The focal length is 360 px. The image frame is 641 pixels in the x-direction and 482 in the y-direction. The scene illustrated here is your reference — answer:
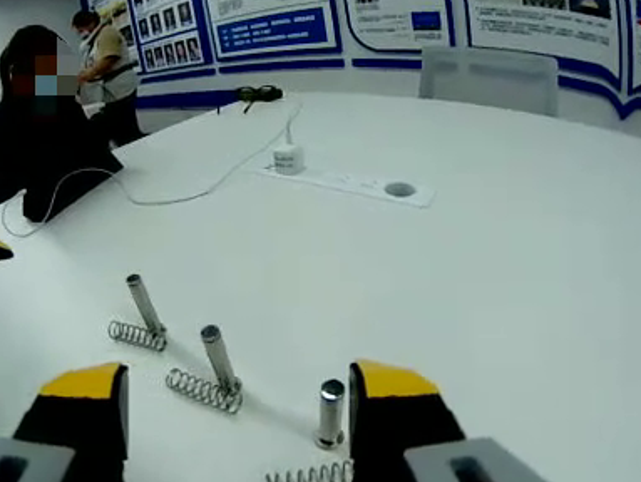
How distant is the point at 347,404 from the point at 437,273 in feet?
0.493

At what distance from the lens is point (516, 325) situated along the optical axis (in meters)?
0.245

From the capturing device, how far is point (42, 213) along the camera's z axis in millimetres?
435

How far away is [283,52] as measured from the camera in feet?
7.491

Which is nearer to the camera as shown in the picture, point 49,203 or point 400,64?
point 49,203

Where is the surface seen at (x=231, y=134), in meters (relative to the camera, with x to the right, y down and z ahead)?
(-0.189, -0.231, 0.723)

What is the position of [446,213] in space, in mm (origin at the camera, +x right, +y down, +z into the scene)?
(148, -28, 392)

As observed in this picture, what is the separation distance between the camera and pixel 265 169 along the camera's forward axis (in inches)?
21.22

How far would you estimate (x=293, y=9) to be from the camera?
2.030m

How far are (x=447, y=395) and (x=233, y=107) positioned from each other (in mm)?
983

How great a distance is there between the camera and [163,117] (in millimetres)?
3403

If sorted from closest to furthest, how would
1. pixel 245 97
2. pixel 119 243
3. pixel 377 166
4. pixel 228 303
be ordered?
pixel 228 303 < pixel 119 243 < pixel 377 166 < pixel 245 97

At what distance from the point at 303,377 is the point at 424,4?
6.897 feet

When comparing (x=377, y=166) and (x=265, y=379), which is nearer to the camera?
(x=265, y=379)

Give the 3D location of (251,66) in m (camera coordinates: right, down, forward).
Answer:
(-0.494, -1.366, 2.473)

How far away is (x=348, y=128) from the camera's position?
702 millimetres

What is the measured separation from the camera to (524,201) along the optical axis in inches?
15.78

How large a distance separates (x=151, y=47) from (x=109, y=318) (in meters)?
3.628

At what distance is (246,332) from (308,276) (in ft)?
0.265

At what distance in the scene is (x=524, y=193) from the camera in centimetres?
42.1

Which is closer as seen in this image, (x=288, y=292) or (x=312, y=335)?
(x=312, y=335)

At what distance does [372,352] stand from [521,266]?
0.574 ft

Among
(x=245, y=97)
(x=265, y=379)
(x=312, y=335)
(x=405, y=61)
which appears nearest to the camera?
(x=265, y=379)
